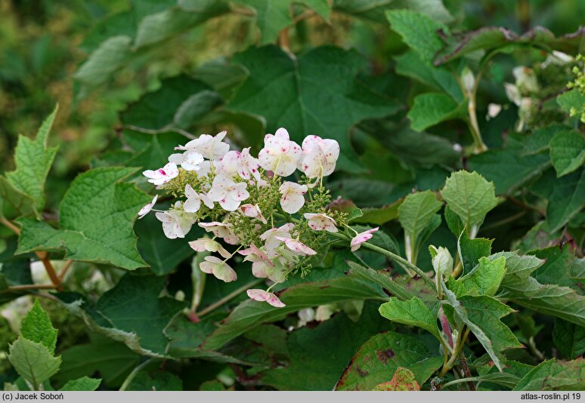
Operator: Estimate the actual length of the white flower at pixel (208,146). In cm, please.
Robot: Roughly 3.9cm at its longest.
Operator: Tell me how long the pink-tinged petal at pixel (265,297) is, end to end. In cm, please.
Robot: That's around 2.9cm.
